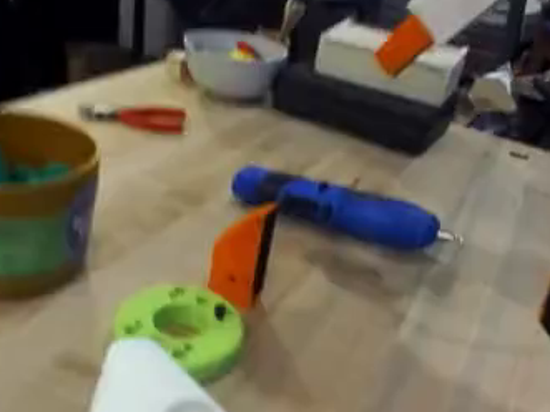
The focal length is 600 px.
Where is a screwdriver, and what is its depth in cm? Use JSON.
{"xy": [379, 220], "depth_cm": 56.5}
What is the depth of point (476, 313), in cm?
51.8
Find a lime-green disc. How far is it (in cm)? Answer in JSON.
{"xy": [180, 316], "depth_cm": 43.3}
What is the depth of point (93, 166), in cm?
42.2
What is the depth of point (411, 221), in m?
0.56
